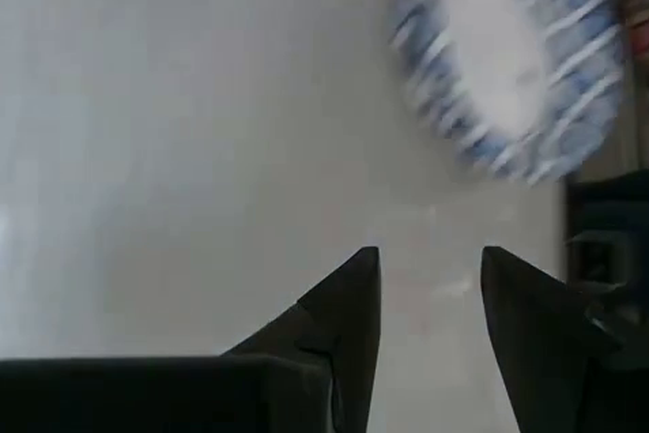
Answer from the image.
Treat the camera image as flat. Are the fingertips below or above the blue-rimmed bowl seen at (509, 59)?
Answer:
Below
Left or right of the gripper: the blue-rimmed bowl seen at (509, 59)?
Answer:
Right
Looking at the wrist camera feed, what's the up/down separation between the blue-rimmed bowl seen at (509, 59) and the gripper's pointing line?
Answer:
35 millimeters up
